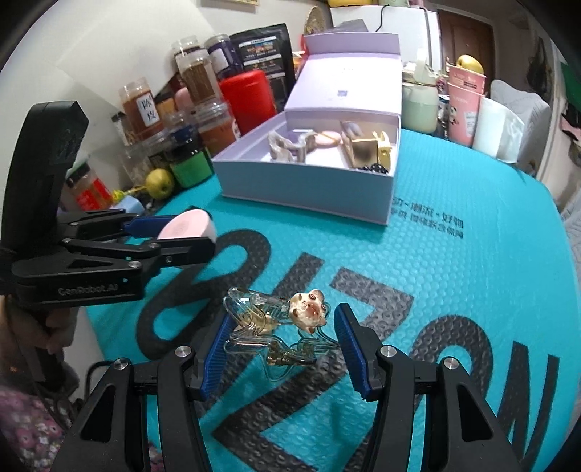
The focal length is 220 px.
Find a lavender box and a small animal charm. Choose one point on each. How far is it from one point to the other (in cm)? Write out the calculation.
Lavender box: pixel (349, 79), depth: about 33.9 cm
Small animal charm: pixel (307, 312), depth: about 9.9 cm
Offset in the image plane: about 38.3 cm
Depth offset = 33.9 - 9.9 = 24.0 cm
Straight-line distance = sqrt(offset in the image plane^2 + depth offset^2) = sqrt(38.3^2 + 24.0^2) = 45.2 cm
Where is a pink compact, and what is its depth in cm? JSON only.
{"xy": [194, 223], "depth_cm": 15.8}
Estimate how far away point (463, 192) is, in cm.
22.7
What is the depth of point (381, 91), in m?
0.31
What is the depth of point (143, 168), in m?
0.37
